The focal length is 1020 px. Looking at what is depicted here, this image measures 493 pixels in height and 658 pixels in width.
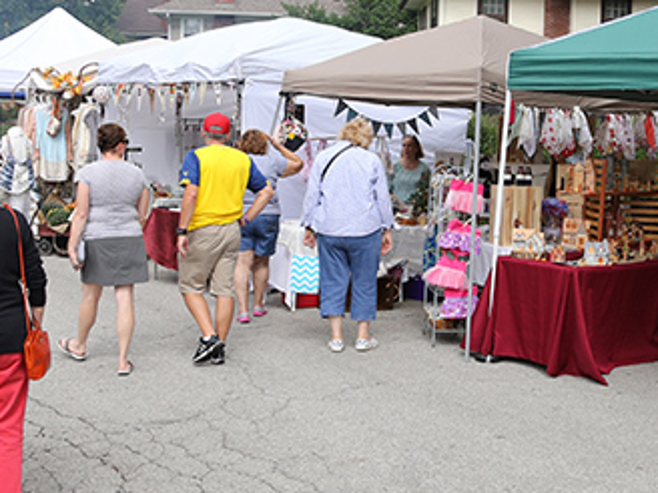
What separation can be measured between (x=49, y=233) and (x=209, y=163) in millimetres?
6275

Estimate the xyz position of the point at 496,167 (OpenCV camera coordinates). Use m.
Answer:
(1.49, -0.70, 8.91)

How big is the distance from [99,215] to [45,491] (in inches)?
99.2

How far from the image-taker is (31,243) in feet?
15.2

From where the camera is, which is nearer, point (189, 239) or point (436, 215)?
point (189, 239)

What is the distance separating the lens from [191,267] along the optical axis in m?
7.53

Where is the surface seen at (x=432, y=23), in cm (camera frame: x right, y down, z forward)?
(399, -860, 3863)

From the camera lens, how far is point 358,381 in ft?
23.8

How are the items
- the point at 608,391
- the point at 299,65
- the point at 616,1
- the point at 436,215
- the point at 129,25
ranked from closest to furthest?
1. the point at 608,391
2. the point at 436,215
3. the point at 299,65
4. the point at 616,1
5. the point at 129,25

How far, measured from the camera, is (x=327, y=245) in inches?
322

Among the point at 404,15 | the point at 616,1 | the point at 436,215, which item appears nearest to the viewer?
the point at 436,215

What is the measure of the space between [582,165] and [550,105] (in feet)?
6.00

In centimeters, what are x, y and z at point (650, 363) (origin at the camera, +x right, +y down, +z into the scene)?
(254, 93, 786)

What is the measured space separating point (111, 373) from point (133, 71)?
6551 millimetres

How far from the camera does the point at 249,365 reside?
7.68 meters

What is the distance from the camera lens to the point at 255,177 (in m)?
8.62

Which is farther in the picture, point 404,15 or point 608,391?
point 404,15

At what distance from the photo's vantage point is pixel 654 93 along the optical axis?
30.4ft

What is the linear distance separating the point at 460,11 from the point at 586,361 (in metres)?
30.4

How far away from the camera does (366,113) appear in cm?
1360

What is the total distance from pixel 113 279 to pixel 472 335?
107 inches

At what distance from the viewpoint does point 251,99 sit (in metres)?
11.8

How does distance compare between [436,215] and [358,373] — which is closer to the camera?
[358,373]
